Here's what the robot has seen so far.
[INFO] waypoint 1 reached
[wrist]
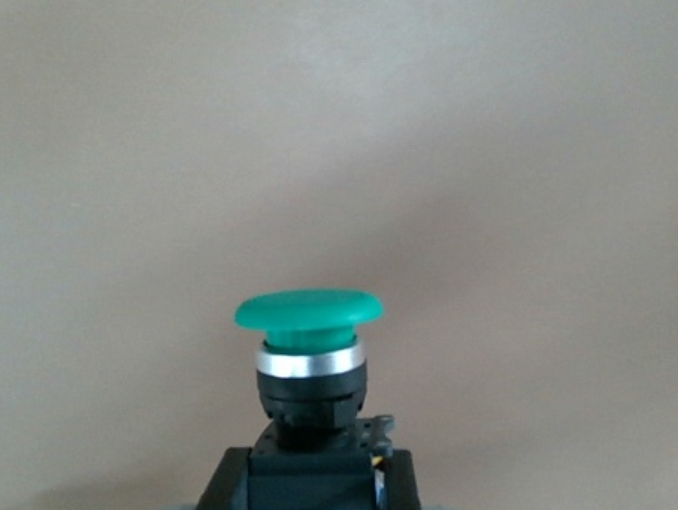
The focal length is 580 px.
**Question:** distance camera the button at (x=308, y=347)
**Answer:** 15.0 cm

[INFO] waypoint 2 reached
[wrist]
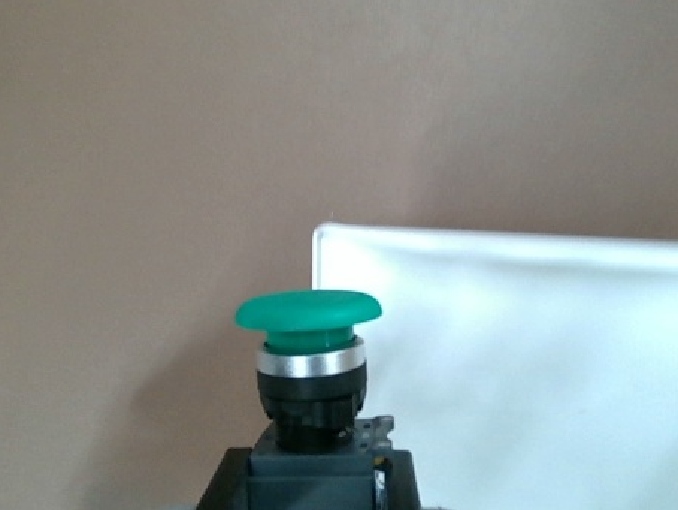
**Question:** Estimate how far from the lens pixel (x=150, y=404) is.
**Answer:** 41.2 cm

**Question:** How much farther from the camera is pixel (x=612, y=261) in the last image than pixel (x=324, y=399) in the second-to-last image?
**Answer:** 16.7 cm

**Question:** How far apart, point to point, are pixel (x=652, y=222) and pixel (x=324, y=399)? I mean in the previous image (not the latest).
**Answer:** 43.7 cm

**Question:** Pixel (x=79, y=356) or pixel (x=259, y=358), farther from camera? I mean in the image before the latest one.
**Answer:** pixel (x=79, y=356)

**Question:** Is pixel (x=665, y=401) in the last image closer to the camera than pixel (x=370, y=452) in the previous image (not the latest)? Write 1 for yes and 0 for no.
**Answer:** 0

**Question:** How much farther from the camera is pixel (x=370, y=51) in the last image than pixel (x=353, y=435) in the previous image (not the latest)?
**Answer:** 18.2 cm

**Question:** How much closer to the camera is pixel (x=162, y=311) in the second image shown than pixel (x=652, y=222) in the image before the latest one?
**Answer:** 8.9 cm

